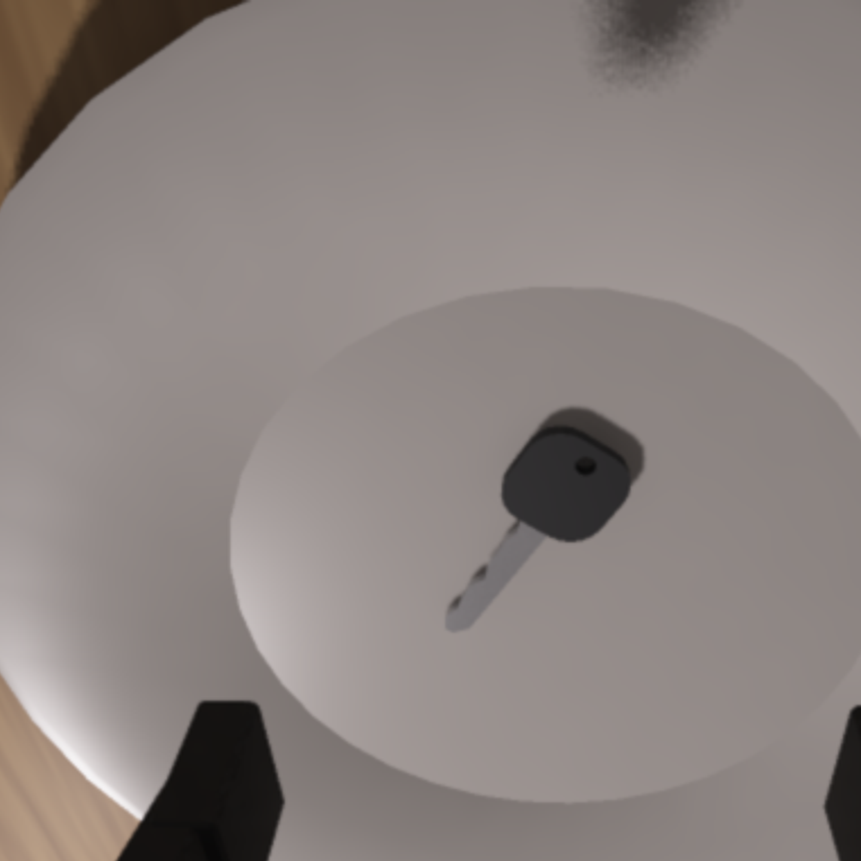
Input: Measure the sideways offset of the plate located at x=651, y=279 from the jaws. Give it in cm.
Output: 1.5 cm right.
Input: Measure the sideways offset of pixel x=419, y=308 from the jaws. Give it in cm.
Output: 2.3 cm left.
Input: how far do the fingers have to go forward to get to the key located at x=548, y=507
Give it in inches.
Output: ~2.5 in.
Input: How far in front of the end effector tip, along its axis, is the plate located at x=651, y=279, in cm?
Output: ~6.6 cm.
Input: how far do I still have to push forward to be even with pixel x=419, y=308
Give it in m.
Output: ~0.067 m.
